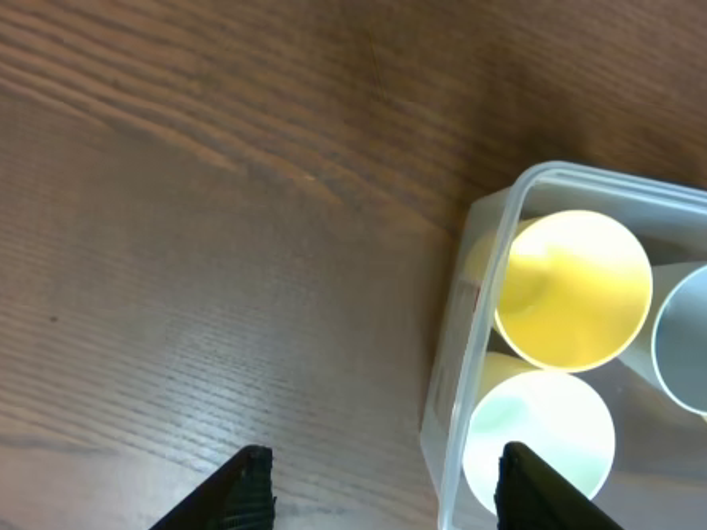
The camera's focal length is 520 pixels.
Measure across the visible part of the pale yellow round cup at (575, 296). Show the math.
Real size ≈ 7.5 cm
Endpoints: (558, 370), (595, 211)
Size in pixels = √((595 − 558)² + (370 − 211)²) = 163 px
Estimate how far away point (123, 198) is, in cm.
29.1
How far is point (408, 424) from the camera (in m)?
0.328
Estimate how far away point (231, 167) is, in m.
0.296
